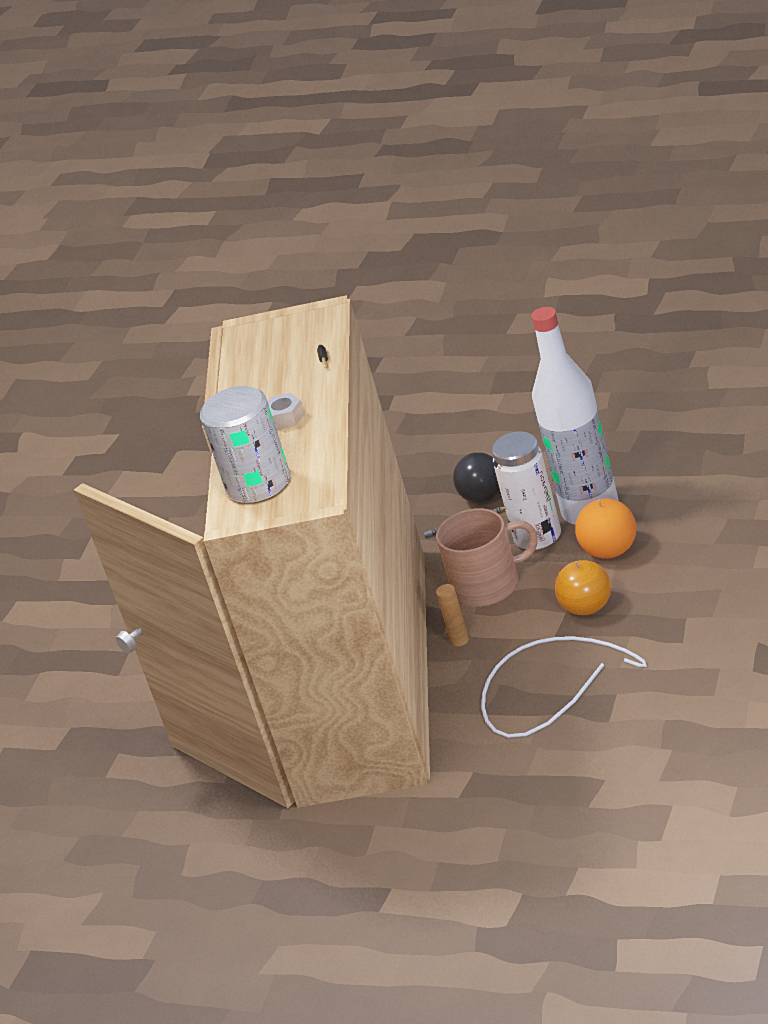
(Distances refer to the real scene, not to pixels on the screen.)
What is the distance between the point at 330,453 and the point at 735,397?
801 mm

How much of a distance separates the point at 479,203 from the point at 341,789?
1.320m

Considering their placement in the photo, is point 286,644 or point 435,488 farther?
point 435,488

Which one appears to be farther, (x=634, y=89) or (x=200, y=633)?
(x=634, y=89)

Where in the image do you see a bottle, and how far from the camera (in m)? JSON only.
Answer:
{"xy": [569, 423], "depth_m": 3.229}

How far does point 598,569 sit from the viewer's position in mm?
3156

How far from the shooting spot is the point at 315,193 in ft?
13.748

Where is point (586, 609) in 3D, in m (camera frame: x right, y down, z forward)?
(0.245, 0.118, 3.151)

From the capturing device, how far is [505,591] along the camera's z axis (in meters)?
3.240

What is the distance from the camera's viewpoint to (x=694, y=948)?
8.876ft

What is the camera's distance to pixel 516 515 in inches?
128.86

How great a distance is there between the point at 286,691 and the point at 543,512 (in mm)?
509

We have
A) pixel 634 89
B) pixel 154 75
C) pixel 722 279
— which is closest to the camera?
pixel 722 279

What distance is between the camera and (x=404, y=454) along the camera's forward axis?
11.633ft

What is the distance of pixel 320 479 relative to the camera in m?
2.836

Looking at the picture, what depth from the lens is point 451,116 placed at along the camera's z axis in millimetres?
4289

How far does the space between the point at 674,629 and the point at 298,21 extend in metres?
1.968

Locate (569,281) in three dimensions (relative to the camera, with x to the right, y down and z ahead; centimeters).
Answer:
(27.1, -33.6, 379.7)

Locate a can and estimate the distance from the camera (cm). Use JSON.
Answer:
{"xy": [245, 444], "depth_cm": 278.0}
